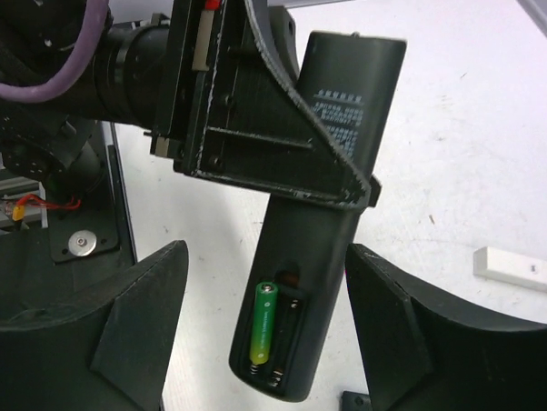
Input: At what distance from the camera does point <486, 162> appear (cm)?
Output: 48.1
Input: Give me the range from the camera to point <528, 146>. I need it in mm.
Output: 499
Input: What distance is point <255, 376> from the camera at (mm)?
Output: 180
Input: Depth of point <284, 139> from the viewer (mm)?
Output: 167
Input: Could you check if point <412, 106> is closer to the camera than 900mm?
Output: yes
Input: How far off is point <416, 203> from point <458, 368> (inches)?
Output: 16.2
